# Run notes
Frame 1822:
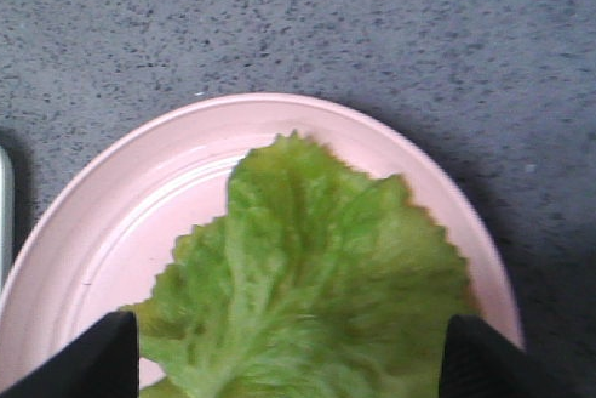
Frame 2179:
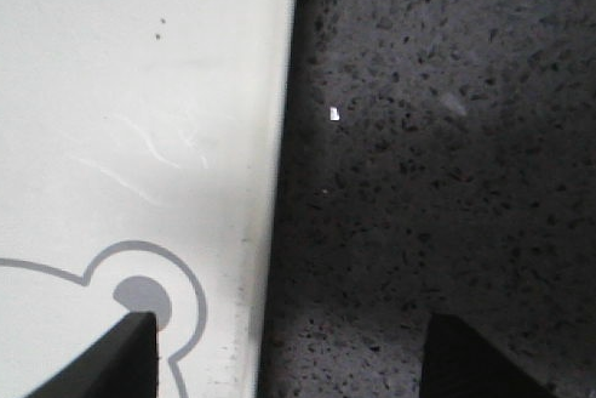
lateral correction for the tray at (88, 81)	Left
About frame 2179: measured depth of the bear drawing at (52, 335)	176 mm
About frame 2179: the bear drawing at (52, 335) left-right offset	Left by 70 mm
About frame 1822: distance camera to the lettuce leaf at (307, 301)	209 mm
